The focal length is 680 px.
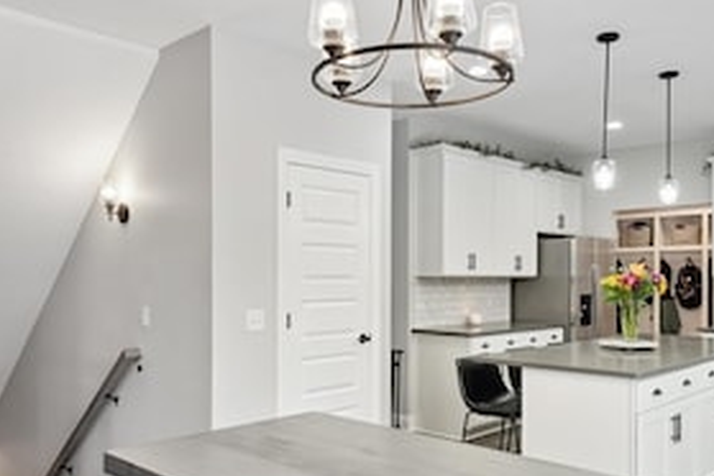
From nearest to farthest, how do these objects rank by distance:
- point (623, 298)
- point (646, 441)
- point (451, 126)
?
point (646, 441), point (623, 298), point (451, 126)

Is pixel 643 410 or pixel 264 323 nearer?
pixel 643 410

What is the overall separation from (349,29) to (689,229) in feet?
18.6

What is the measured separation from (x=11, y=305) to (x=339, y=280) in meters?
2.77

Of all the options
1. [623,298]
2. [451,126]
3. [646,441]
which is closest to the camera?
[646,441]

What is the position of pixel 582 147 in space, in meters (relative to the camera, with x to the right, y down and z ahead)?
(2.45, -0.96, 7.28)

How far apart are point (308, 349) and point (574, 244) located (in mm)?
3343

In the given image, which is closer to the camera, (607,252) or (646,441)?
(646,441)

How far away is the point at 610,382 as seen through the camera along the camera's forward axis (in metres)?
3.48

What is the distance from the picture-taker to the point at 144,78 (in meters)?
4.59

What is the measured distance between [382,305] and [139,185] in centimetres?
181

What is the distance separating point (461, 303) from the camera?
259 inches

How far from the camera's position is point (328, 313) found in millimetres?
4506

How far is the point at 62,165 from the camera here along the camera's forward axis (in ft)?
15.9

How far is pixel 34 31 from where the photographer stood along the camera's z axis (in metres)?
4.02

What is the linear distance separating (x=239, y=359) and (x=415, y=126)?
3.09 m

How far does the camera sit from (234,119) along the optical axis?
13.5 feet

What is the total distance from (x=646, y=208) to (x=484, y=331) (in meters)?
2.49

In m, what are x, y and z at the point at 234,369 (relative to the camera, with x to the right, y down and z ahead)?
(-0.69, 0.77, 3.98)

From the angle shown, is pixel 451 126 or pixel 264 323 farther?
pixel 451 126

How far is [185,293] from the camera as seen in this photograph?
4125 mm

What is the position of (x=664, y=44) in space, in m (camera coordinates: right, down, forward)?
(1.89, -1.17, 4.14)

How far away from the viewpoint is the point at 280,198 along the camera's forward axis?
4268 mm
